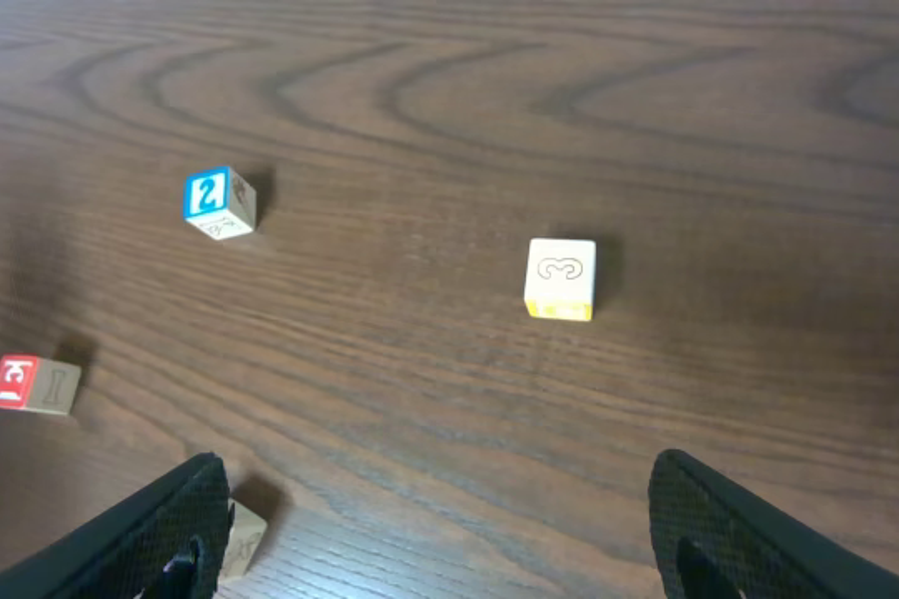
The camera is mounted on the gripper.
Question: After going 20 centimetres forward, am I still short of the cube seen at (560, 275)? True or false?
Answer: false

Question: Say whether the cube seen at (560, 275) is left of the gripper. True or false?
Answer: false

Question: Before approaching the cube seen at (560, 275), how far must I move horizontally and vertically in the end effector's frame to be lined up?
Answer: right: 5.7 centimetres, then down: 2.1 centimetres

